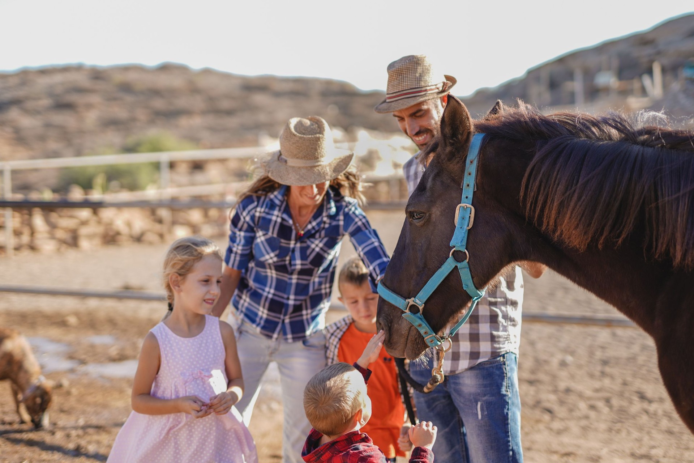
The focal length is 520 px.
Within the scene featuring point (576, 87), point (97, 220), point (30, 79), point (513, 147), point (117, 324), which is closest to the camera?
point (513, 147)

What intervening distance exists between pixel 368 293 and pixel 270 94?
152ft

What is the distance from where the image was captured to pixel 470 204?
5.65ft

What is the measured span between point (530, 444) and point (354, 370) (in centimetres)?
238

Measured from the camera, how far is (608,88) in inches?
1169

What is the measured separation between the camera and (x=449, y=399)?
2.27m

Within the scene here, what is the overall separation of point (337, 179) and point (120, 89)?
42.1m

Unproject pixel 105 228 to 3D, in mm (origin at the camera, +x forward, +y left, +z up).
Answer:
(11703, 5394, 61)

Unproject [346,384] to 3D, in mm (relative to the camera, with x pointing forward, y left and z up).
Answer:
(1775, 3, -518)

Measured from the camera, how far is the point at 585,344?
19.6 ft

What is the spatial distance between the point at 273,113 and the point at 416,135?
135ft

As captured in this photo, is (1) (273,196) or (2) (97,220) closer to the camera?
(1) (273,196)

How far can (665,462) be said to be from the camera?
10.9 ft

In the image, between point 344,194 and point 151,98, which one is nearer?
point 344,194

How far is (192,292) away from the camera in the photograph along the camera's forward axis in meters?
2.29

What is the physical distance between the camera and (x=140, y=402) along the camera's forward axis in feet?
7.01

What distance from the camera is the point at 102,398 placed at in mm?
4277

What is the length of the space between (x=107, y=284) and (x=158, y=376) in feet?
21.8

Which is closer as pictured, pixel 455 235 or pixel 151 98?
pixel 455 235

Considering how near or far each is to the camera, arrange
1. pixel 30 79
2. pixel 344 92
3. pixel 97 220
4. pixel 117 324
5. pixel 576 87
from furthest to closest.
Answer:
pixel 344 92, pixel 30 79, pixel 576 87, pixel 97 220, pixel 117 324

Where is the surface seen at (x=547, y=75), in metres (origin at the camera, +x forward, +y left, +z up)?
(48.12, -18.46, 14.30)

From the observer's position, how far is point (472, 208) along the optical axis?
1.72 meters

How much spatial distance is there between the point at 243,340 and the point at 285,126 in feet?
3.75
